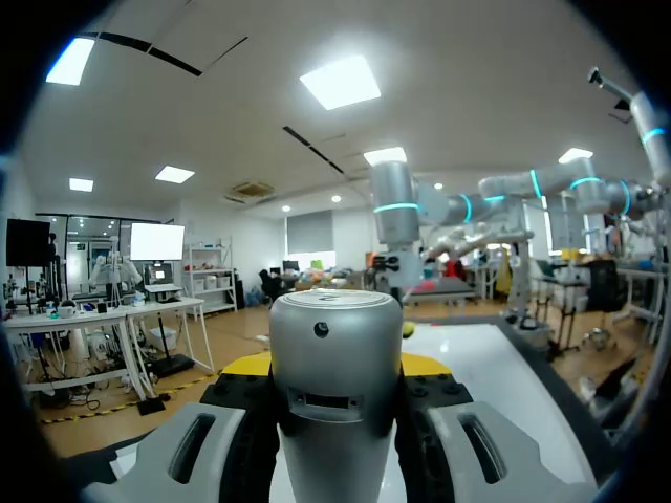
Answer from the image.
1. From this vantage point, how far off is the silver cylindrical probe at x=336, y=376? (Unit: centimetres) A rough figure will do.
Depth: 7 centimetres.
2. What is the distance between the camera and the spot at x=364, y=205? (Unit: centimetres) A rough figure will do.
Close to 550 centimetres.
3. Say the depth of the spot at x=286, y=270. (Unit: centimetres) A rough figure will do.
The spot at x=286, y=270 sits about 616 centimetres away.
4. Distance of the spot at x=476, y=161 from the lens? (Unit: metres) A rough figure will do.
Roughly 3.11 metres.
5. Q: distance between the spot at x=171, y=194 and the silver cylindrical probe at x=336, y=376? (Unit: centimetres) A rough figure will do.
Just about 516 centimetres.
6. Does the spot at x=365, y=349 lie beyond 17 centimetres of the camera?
No
